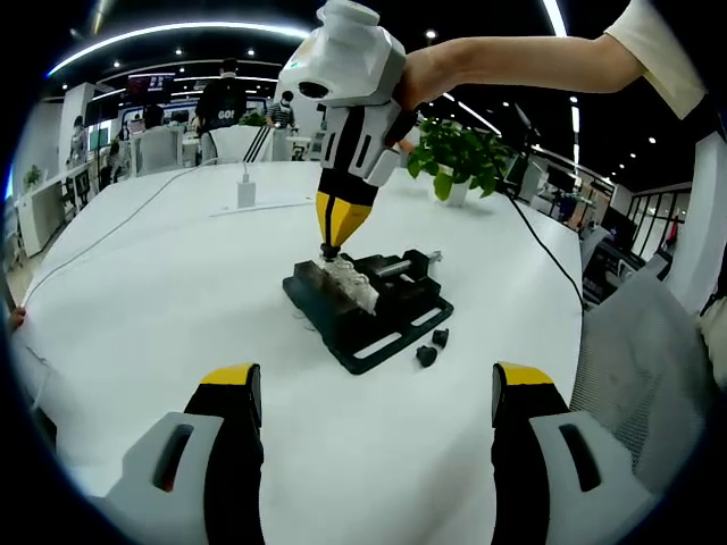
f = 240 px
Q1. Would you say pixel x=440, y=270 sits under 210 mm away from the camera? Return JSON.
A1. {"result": false}

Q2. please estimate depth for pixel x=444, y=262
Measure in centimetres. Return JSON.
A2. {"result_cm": 39.2}

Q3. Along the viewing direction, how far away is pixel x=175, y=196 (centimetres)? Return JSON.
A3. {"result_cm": 45.1}

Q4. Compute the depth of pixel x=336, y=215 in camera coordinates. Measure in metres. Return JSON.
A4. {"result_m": 0.194}

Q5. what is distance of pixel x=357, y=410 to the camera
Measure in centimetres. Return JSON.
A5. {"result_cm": 15.0}

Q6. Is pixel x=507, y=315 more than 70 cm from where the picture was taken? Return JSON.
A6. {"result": false}

